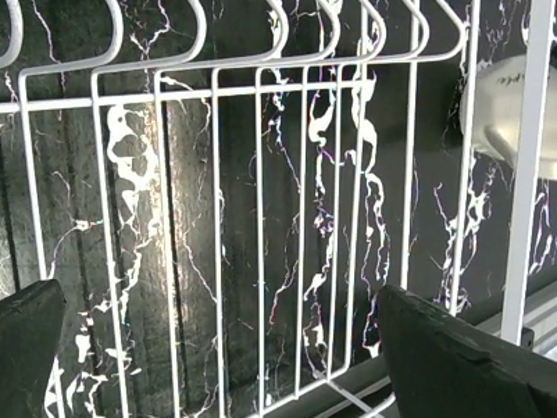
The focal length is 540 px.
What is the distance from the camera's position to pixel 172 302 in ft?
0.917

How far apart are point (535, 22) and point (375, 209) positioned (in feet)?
0.526

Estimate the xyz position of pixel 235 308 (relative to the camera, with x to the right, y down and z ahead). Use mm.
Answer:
(-26, 59, 316)

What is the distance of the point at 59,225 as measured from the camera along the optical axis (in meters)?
0.236

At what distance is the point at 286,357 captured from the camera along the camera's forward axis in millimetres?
353

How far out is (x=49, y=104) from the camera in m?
0.222

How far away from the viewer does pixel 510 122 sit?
1.275ft

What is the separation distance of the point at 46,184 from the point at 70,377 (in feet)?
0.312

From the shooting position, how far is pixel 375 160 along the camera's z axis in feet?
1.244

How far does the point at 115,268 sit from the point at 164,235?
0.100ft

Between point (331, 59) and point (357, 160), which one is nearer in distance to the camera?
point (331, 59)

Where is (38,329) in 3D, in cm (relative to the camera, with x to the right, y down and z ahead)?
(-5.6, 2.8, 12.2)

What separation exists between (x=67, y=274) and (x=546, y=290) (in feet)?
1.833

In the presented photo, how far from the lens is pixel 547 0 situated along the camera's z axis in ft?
0.853

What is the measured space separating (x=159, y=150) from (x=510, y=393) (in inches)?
8.29

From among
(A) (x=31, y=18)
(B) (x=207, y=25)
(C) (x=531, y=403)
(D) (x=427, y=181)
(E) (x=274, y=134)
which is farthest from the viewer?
(D) (x=427, y=181)

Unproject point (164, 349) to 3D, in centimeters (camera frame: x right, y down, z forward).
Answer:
(-6.2, 7.6, 28.7)

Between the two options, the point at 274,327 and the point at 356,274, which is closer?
the point at 274,327

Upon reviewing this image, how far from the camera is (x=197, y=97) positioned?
0.276 m

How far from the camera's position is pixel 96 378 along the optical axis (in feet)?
0.857

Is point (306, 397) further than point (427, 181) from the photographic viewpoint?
No

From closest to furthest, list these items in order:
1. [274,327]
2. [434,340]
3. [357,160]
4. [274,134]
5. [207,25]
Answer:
[434,340], [207,25], [274,134], [274,327], [357,160]

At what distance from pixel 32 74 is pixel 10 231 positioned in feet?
0.219
